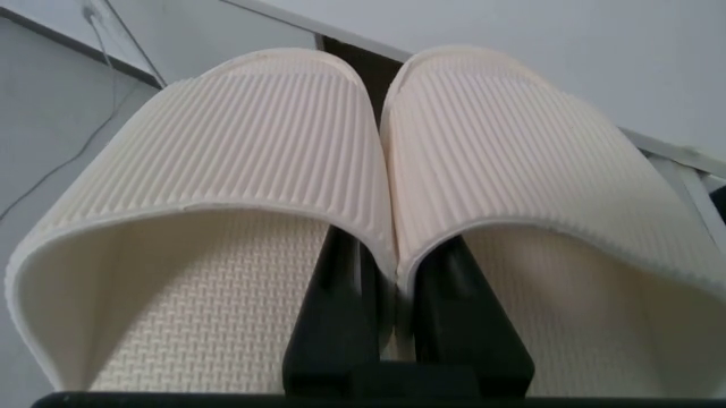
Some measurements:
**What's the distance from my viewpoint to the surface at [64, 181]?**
About 110.2 cm.

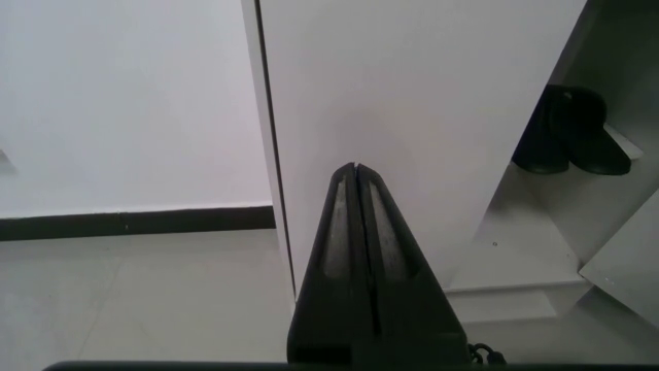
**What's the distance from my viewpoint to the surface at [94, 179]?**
About 62.2 cm.

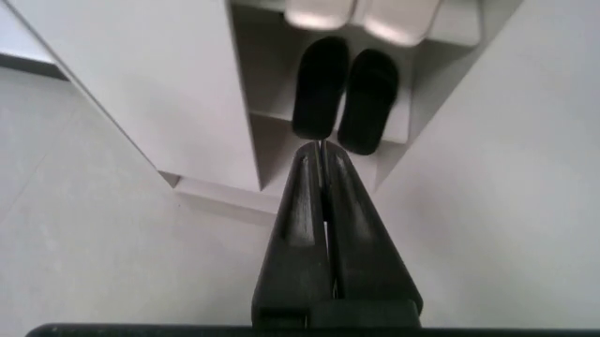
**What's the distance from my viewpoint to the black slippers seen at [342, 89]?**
About 57.8 cm.

